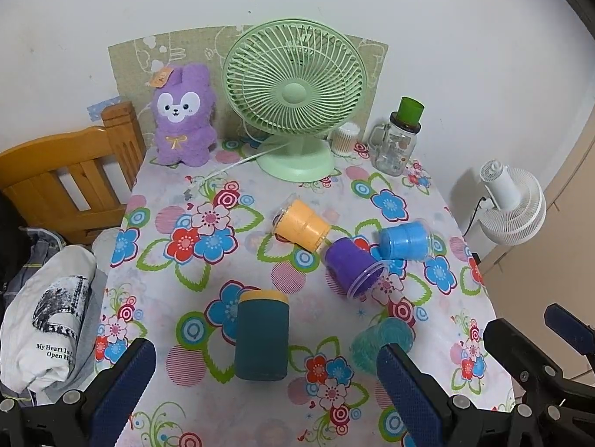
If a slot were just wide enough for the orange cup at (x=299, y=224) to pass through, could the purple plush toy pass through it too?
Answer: no
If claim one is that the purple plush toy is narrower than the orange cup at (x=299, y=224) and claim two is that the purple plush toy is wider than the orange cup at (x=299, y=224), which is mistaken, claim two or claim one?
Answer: claim one
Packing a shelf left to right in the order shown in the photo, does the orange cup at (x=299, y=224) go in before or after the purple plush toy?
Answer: after
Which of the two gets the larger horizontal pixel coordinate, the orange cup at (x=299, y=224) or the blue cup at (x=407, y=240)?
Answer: the blue cup
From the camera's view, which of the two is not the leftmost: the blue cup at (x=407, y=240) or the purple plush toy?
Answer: the blue cup
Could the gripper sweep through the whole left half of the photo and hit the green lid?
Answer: no
